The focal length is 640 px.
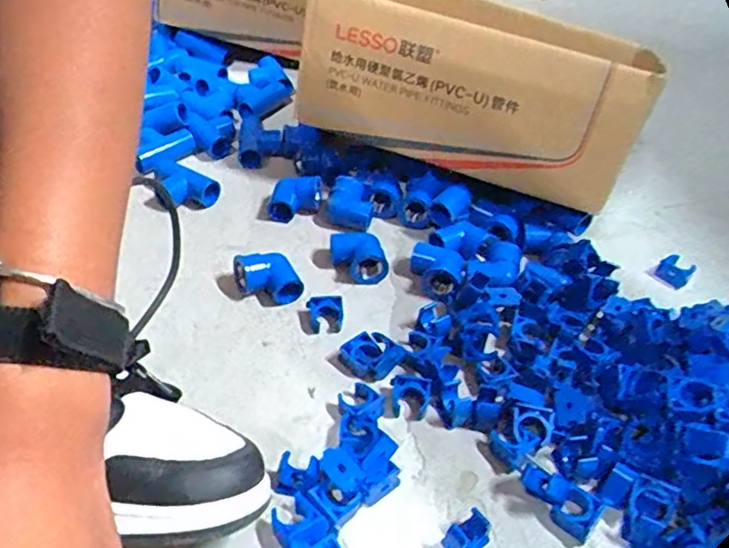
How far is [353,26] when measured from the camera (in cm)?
54.1

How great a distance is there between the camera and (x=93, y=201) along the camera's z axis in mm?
250

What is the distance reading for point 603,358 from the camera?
464 millimetres

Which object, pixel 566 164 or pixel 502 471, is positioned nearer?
pixel 502 471

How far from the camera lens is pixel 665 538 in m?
0.38

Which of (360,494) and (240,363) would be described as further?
(240,363)

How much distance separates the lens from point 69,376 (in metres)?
0.23

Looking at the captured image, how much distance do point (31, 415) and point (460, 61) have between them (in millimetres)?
421

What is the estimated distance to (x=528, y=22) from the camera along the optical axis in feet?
2.14

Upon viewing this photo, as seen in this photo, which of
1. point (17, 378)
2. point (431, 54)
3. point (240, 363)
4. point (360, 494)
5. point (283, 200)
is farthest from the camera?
point (283, 200)

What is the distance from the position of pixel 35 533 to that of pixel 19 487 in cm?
1.6

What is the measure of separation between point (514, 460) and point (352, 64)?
0.35 m

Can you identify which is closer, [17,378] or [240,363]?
[17,378]

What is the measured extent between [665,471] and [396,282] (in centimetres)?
25.1

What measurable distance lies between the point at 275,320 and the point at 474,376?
0.16m

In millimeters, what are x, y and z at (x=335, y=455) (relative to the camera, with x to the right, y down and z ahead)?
(-18, 113, 394)

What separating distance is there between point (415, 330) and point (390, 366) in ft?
0.13

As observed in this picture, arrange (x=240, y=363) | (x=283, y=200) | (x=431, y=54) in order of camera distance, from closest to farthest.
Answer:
(x=240, y=363), (x=431, y=54), (x=283, y=200)

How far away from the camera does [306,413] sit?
1.461 feet

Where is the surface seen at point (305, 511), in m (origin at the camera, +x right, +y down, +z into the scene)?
(-0.035, 0.143, 0.382)

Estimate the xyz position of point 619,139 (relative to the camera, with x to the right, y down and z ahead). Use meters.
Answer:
(0.209, -0.110, 0.521)

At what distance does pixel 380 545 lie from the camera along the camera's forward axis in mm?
384

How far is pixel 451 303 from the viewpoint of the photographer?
51.8 cm
